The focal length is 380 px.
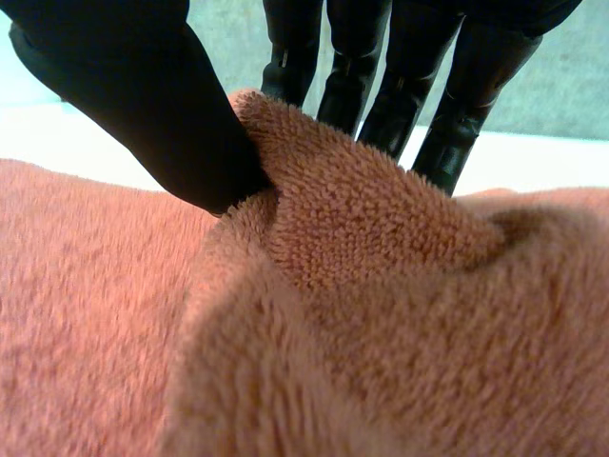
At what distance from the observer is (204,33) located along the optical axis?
0.584m

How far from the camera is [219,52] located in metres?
0.584

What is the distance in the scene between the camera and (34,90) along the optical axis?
71.5cm

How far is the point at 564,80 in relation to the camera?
410 mm

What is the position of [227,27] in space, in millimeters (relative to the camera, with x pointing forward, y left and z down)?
(562, 111, -299)

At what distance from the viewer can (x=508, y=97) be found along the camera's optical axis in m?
0.439

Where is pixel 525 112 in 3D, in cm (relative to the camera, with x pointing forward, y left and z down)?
(43.7, -26.4, -13.2)

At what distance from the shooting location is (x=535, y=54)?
41.3 cm

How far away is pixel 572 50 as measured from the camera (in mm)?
398

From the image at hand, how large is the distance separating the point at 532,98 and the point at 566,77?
0.036 meters

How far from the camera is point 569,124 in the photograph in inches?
16.63

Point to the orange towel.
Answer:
(362, 219)

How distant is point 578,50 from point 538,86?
0.046 meters
